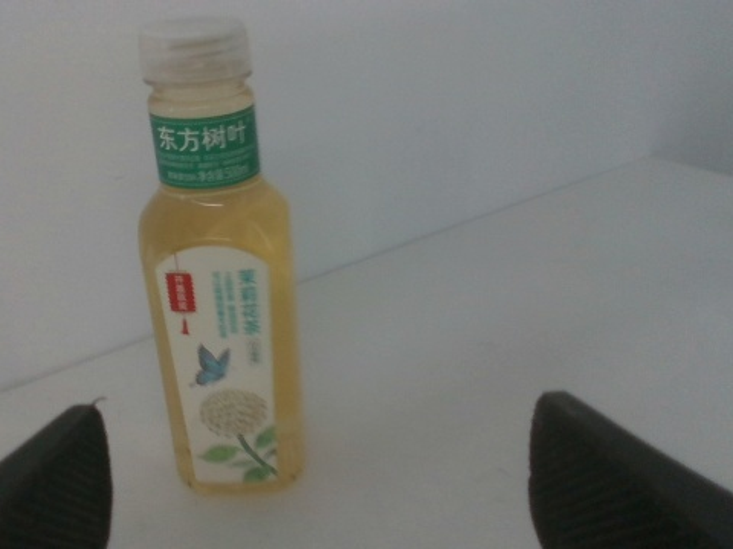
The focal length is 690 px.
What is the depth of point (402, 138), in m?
0.52
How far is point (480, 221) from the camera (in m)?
0.59
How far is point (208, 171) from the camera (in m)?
0.25
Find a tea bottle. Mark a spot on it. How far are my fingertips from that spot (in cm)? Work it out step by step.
Where the fingertips would meet: pixel (316, 455), depth: about 11.9 cm
Tea bottle: pixel (220, 267), depth: about 25.9 cm
Ahead = object depth - fingertip depth = 25.9 - 11.9 = 14.0 cm
Right of the fingertips: about -3.1 cm
Down from the fingertips: about -3.4 cm
Distance = sqrt(ahead^2 + right^2 + down^2) = sqrt(14.0^2 + (-3.1)^2 + (-3.4)^2) = 14.7 cm
